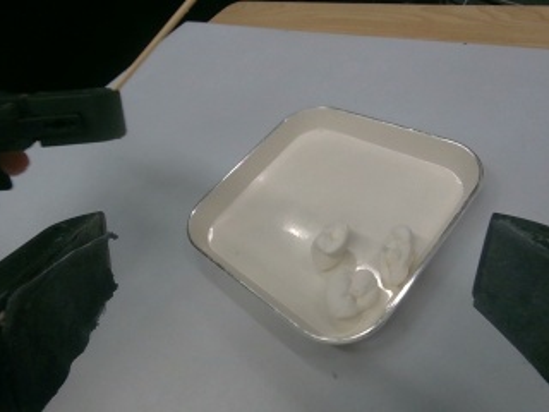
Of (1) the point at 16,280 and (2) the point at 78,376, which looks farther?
(2) the point at 78,376

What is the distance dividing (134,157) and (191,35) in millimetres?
244

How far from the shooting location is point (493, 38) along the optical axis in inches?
13.66

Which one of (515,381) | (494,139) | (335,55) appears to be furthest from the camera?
(335,55)

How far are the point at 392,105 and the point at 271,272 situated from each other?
0.551 ft

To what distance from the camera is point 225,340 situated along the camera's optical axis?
0.714ft

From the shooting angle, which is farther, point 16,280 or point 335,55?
point 335,55

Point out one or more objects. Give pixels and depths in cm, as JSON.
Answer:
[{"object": "tray", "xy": [457, 158], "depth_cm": 23.7}, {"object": "white lumps", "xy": [357, 261], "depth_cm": 22.3}]

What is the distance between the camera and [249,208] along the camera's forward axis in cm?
27.5

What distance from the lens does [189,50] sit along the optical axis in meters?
0.49

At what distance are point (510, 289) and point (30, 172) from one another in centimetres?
47.4

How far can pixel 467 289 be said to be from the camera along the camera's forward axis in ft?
0.65

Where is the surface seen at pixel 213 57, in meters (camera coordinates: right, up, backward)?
(-0.075, 0.182, -0.452)

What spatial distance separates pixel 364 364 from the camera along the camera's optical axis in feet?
0.62

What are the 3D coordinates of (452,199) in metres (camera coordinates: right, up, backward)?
(0.106, 0.004, -0.230)

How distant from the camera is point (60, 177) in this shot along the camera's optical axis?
1.266ft

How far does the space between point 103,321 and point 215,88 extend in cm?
26.4

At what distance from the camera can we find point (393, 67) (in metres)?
0.33
